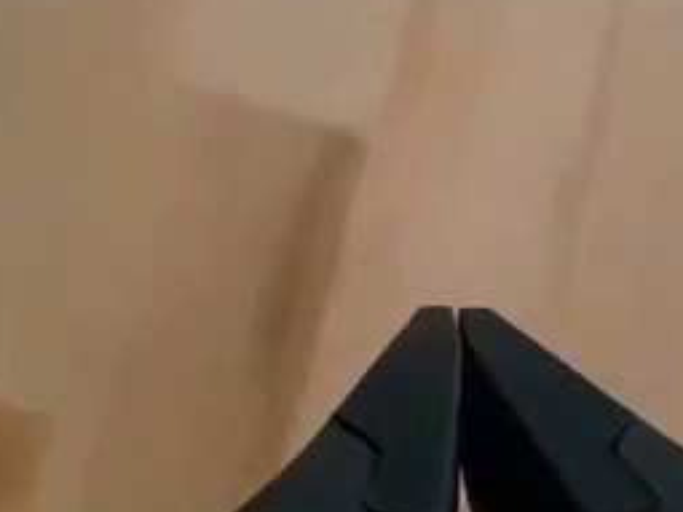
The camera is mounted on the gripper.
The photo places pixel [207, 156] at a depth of 0.175m.
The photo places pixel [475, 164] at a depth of 0.176m.
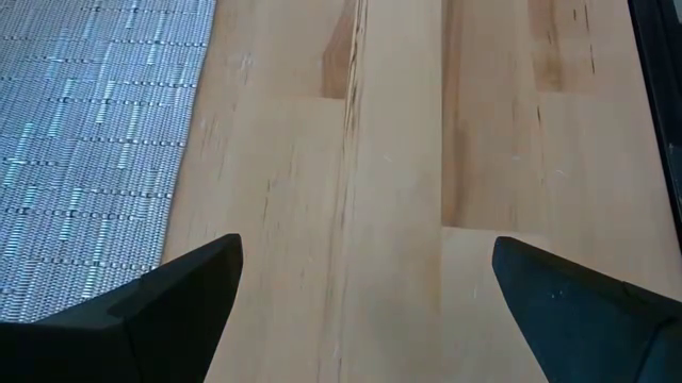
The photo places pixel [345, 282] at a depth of 0.138m.
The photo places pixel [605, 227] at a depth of 0.142m.
